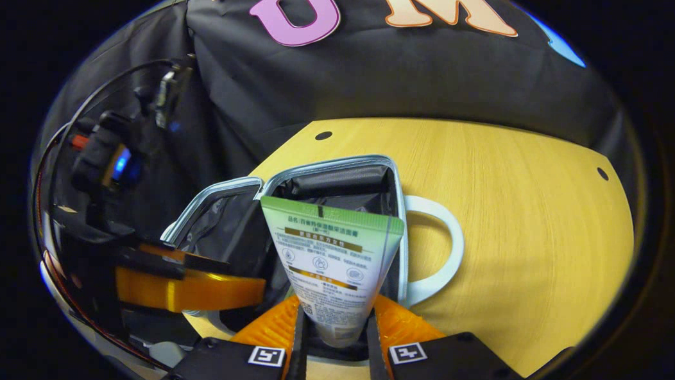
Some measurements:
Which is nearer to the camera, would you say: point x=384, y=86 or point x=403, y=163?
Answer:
Of point x=384, y=86 and point x=403, y=163, the lower depth value goes to point x=403, y=163.
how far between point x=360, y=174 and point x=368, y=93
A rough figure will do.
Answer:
As the crow flies, point x=360, y=174 to point x=368, y=93 is 14 inches.
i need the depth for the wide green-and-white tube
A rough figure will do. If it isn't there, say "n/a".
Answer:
The range from the camera to the wide green-and-white tube is 3 inches.
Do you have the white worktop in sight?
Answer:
no
